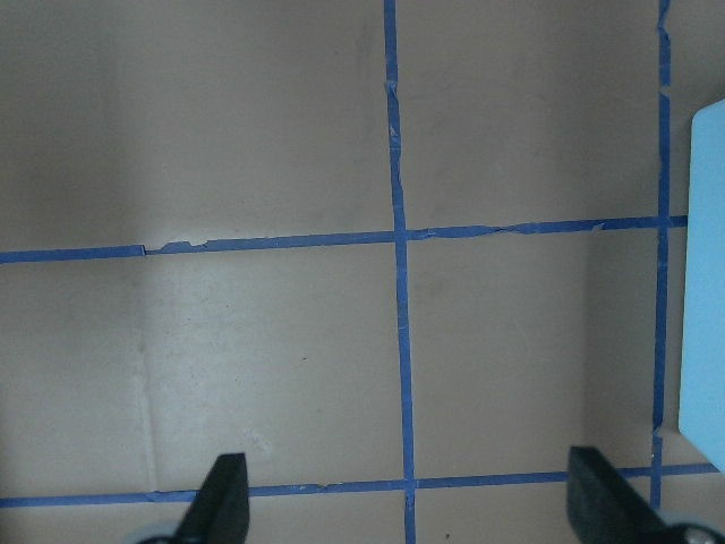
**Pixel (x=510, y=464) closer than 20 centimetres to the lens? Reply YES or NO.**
NO

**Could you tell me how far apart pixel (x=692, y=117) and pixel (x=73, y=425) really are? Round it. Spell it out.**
sixty-three centimetres

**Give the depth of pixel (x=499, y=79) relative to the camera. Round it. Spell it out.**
forty-five centimetres

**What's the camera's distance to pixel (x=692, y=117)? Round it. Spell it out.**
forty-six centimetres

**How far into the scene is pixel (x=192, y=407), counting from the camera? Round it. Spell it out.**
fifty centimetres

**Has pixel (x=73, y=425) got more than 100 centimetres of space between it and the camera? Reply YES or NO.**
NO

